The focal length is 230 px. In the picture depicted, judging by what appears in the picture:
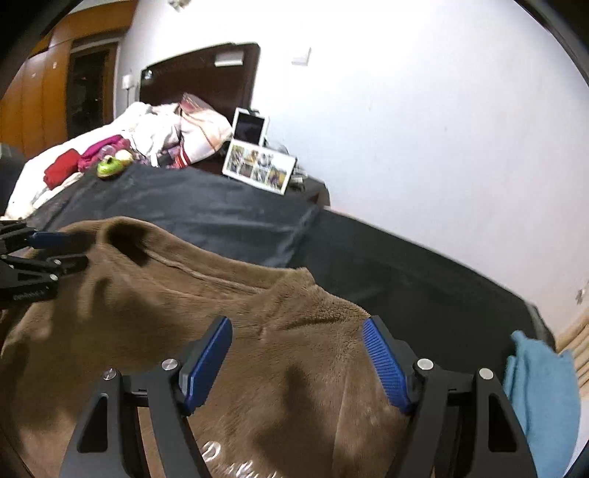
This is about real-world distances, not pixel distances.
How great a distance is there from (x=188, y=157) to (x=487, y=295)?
3.724 ft

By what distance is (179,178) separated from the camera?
0.395 metres

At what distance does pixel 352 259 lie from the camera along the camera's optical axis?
0.312 metres

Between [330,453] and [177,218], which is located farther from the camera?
[177,218]

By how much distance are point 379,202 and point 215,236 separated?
782mm

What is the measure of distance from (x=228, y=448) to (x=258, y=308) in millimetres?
129

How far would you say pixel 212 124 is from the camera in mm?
870

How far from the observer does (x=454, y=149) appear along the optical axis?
60.8cm

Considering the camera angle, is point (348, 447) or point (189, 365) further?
point (348, 447)

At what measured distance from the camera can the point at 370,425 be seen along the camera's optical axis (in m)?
0.134

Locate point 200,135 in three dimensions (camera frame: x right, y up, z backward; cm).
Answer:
(-44.1, 58.6, -86.0)

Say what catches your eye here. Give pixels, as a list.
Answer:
- blue cloth (538, 390)

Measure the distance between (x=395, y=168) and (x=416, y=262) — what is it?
0.609 metres

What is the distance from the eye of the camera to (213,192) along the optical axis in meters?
0.376

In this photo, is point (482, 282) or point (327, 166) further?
point (327, 166)

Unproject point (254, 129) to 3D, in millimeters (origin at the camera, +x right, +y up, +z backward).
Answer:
(-168, 536, -789)

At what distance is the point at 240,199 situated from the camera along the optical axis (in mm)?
373

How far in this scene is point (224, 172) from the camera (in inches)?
32.04
